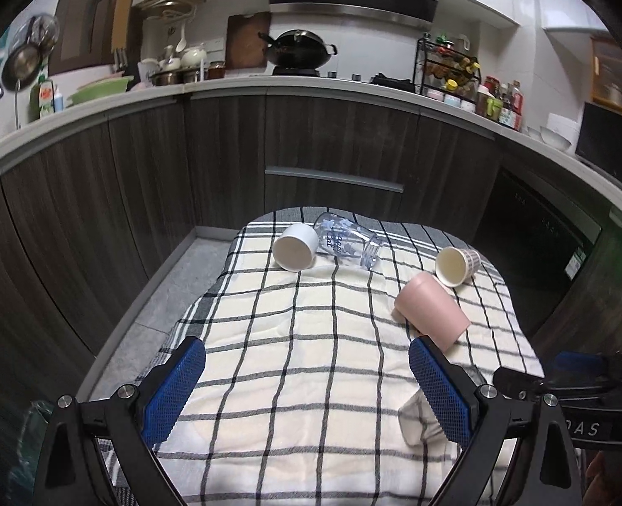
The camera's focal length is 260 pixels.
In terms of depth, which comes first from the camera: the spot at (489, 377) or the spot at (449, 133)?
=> spot at (489, 377)
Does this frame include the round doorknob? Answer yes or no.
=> no
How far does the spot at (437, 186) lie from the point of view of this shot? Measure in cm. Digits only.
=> 97.3
